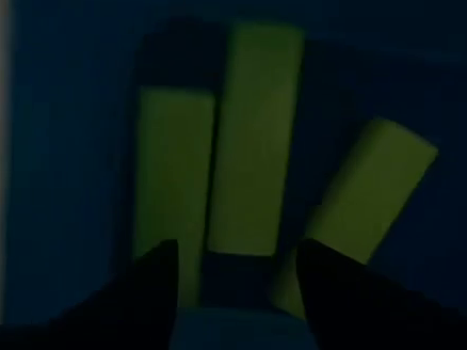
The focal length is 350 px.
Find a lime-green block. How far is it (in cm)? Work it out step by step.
Location: (390, 158)
Edges: (339, 171), (400, 210)
Apparent size = √((400 - 339)² + (210 - 171)²) = 72 px
Actual size ≈ 2.5 cm
Depth = focal length × actual size / apparent size = 350 × 2.5 / 72 = 12.2 cm
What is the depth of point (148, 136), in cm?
11.4
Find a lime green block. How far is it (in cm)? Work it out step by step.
Location: (264, 46)
Edges: (238, 253), (269, 25)
Apparent size = √((269 - 238)² + (253 - 25)²) = 230 px
Actual size ≈ 7.6 cm
Depth = focal length × actual size / apparent size = 350 × 7.6 / 230 = 11.6 cm
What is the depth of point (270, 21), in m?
0.12
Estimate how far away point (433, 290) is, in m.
0.14
